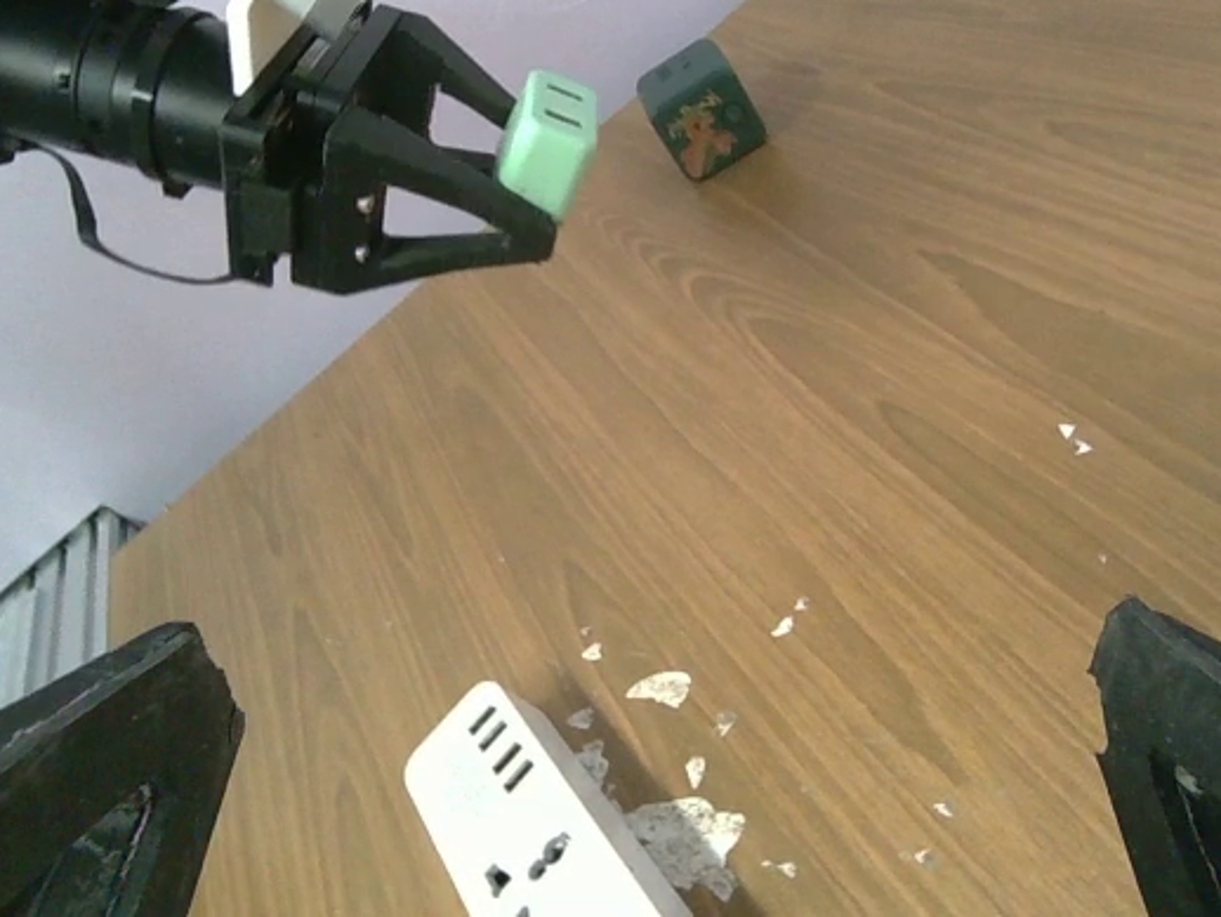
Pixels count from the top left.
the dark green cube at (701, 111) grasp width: 5.5 cm.
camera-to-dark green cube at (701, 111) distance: 53.6 cm.
